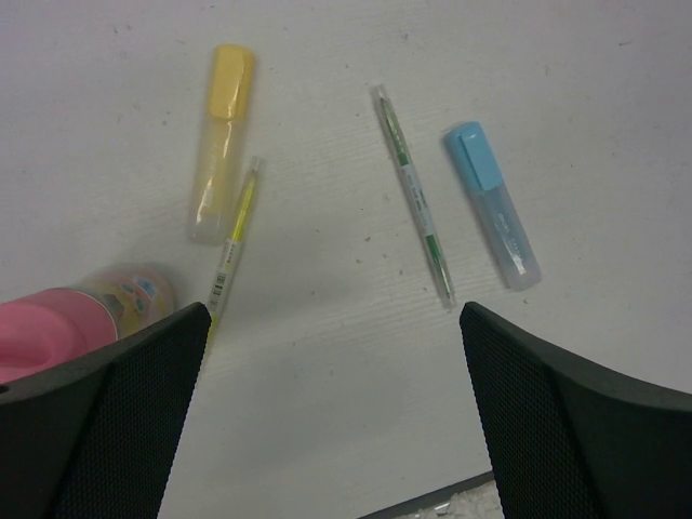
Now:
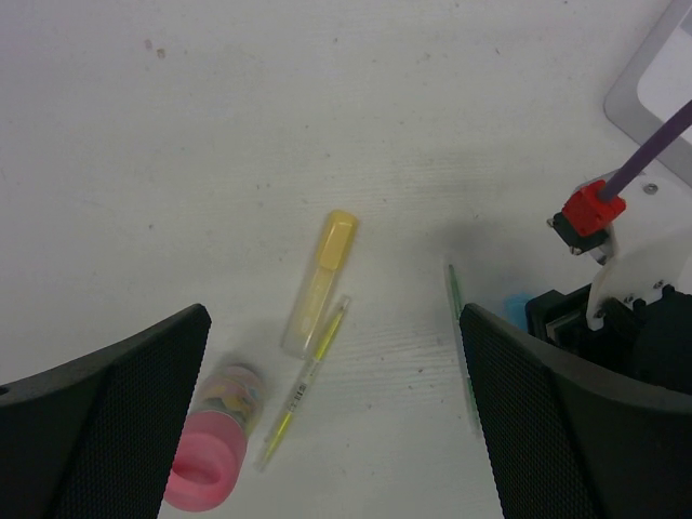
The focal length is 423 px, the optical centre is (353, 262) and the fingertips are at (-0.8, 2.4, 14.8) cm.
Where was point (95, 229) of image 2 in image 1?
out of view
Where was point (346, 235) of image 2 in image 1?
[240, 73]
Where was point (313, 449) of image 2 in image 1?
[251, 354]
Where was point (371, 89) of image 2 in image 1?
out of view
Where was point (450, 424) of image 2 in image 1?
[414, 299]
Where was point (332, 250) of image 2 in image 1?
[223, 94]
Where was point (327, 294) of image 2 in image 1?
[228, 152]
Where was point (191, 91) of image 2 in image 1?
out of view
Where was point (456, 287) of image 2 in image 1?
[394, 127]
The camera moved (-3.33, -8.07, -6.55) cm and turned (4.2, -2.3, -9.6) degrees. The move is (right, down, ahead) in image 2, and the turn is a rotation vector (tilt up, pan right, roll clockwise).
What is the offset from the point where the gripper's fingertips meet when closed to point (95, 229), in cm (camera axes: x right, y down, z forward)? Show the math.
Same point in image 1: out of view, so can't triangulate
Estimated depth ≈ 31.5 cm
Right of the camera ≈ -19.4 cm
Down from the camera ≈ -2.5 cm
From the fingertips = (right, down, depth) - fingertips = (-19.4, -2.5, 31.5) - (-0.8, 2.4, 14.8) = (-18.6, -4.9, 16.7) cm
If I closed now, would that point be between the fingertips? no
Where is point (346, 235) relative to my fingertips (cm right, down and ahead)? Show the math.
Same point in image 1: (240, 73)
Lens distortion: small
Without the rotation = (240, 73) rotated by (-4.2, 2.3, 9.6) degrees = (290, 96)
Shift in y = 96 - 235 = -139 px
Pixels from centre = 96 - 262 = -166 px
Depth = (focal length * move down - pixels from centre * move ahead) / shift = (423 * (-8.07) - (-166) * (-6.55)) / (-139) = (-3413.61 - 1087.3) / (-139) = -4500.91 / (-139) = 32.4 cm
Right of the camera = (x - centre x) * depth / focal length = (346 - 353) * 32.4 / 423 = -0.5 cm
Down from the camera = (y - centre y) * depth / focal length = (235 - 262) * 32.4 / 423 = -2.1 cm
From the fingertips = (right, down, depth) - fingertips = (-0.5, -2.1, 32.4) - (-0.8, 2.4, 14.8) = (0.3, -4.5, 17.6) cm
If I closed now, would that point be between the fingertips? no
